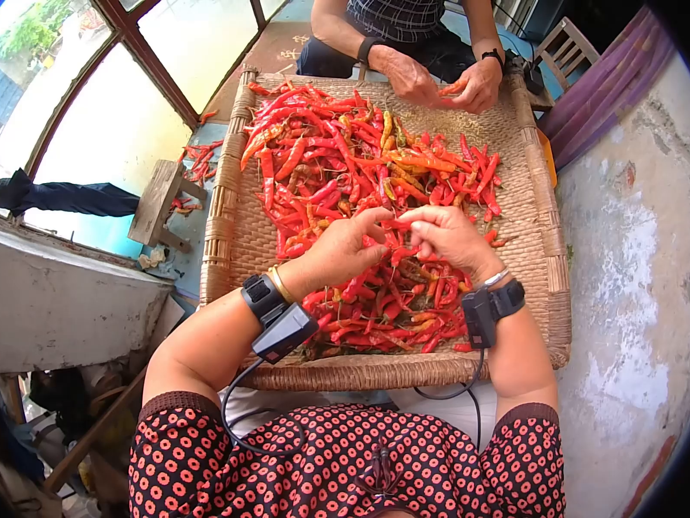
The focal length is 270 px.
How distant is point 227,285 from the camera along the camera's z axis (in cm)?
34.5

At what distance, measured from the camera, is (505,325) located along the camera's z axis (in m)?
0.267

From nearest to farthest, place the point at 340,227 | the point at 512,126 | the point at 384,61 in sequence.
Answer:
1. the point at 340,227
2. the point at 384,61
3. the point at 512,126

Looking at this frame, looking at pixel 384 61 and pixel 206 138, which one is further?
pixel 206 138

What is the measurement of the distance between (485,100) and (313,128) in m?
0.325

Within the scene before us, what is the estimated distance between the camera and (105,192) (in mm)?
515

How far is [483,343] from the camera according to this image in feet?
0.871

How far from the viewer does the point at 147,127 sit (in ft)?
2.064

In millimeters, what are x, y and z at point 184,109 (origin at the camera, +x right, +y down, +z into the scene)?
(-617, -587, 779)

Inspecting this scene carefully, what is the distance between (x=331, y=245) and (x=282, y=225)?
0.155 meters

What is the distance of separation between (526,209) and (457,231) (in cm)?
25.9

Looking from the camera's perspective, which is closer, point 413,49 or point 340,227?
point 340,227

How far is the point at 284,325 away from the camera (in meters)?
0.254

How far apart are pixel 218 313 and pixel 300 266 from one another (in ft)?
0.341

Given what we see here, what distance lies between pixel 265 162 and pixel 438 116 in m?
0.373

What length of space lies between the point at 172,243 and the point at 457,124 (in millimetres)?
889

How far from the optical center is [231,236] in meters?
0.371

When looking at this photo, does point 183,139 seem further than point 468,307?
Yes

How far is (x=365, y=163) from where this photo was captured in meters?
0.427

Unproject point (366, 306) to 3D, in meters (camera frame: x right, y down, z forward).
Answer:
(0.034, 0.074, 0.411)

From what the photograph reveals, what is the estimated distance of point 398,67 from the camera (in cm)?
38.2

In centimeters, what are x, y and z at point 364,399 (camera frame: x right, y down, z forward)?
(6.4, 41.5, 70.9)

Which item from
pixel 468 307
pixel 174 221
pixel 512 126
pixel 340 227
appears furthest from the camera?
pixel 174 221
